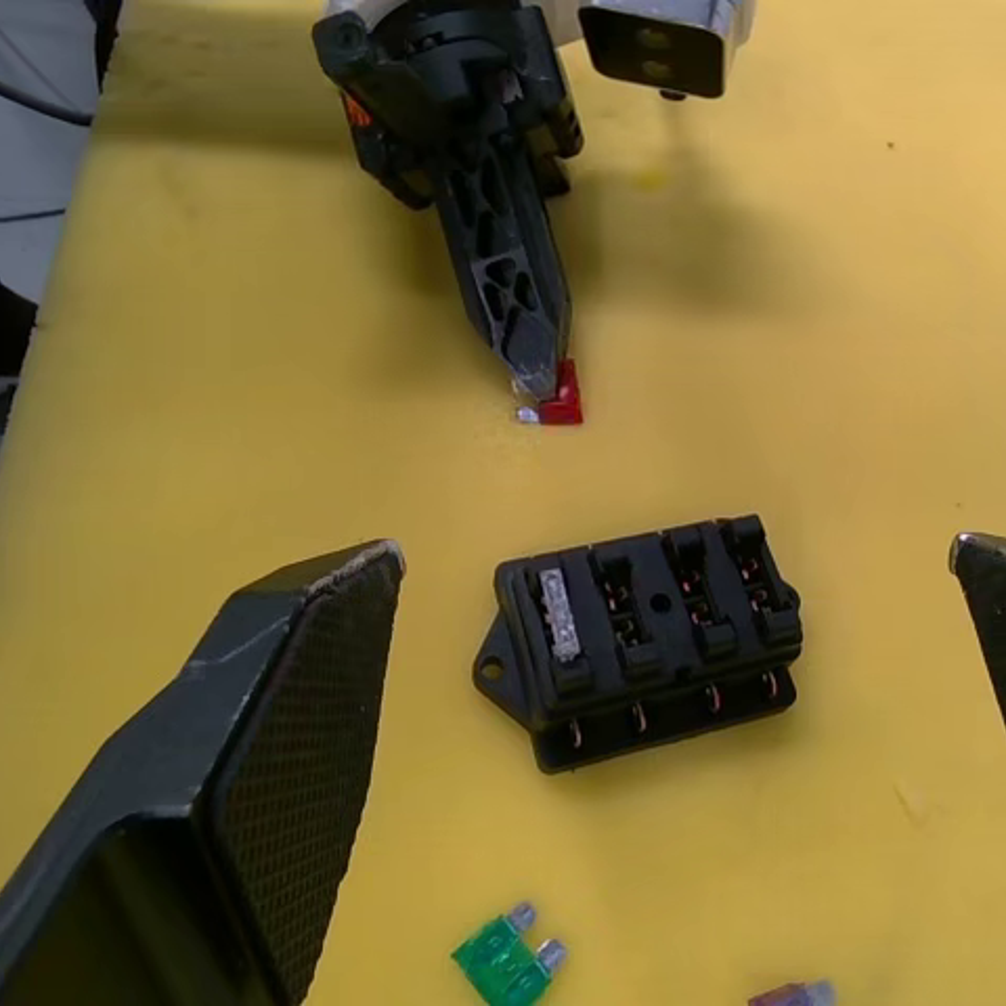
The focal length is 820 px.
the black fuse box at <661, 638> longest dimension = 76 millimetres
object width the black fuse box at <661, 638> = 46 millimetres
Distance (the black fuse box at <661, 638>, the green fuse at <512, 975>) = 74 millimetres
